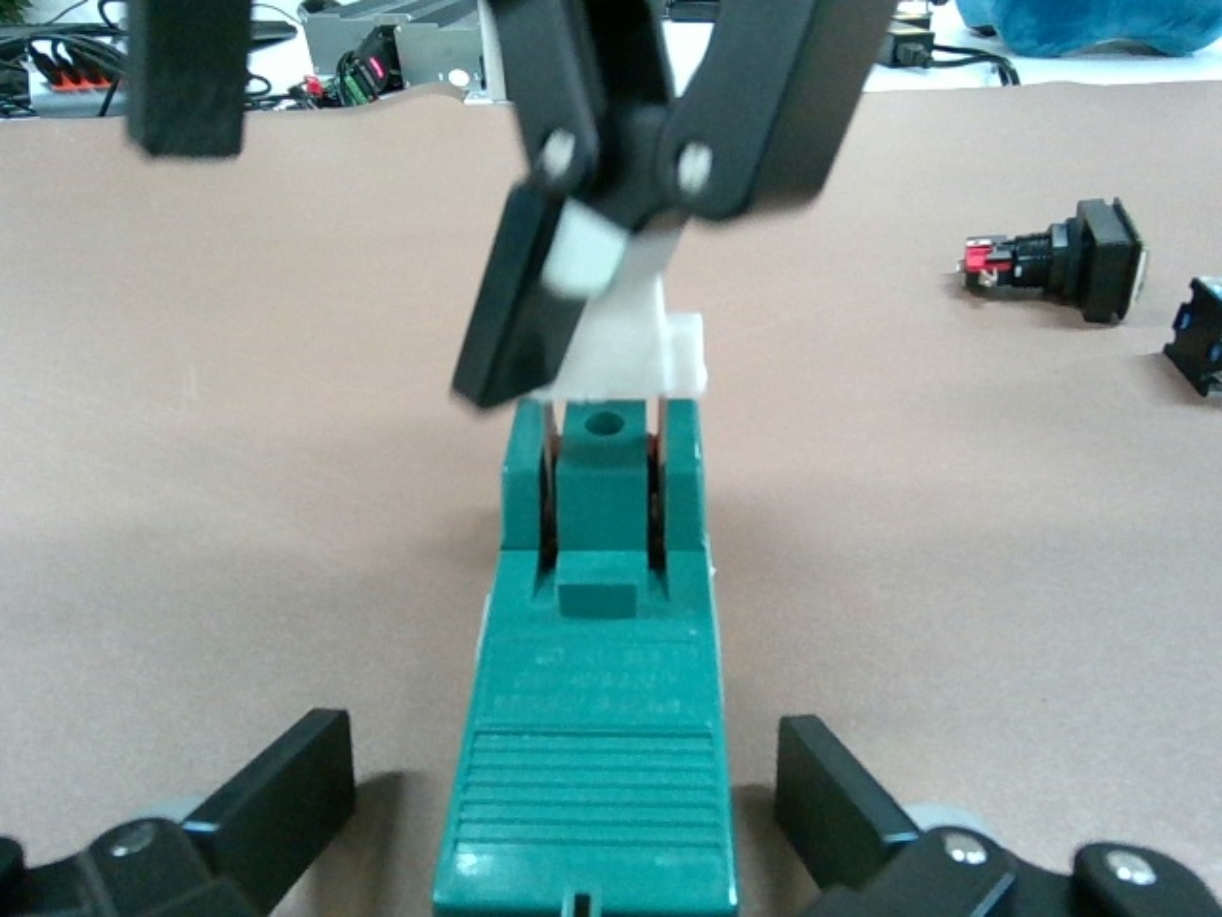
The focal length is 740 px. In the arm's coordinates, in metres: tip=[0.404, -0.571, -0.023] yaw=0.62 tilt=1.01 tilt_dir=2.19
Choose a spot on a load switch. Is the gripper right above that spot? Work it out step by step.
Load switch: pixel (594, 726)
Going straight down, the gripper lands at: (570, 746)
Offset right in the picture ~ 0.008 m
Offset up in the picture ~ -0.024 m (measured in the arm's xy plane; from this camera angle, the point appears above the landing spot)
Picture right, in the arm's axes = (cos(yaw), sin(yaw)) = (cos(0.62), sin(0.62)) = (0.814, 0.581)
Picture up, in the arm's axes = (-sin(yaw), cos(yaw)) = (-0.581, 0.814)
Move = offset right * picture right + offset up * picture up = 0.008 * (0.814, 0.581) + (-0.024) * (-0.581, 0.814) = (0.020, -0.015) m
Goal = tip + move = (0.404, -0.571) + (0.020, -0.015) = (0.424, -0.586) m
Distance to move = sqrt(0.020**2 + (-0.015)**2) = 0.025 m
Lined up (within 0.02 m)? 0.025 >= 0.02, so no
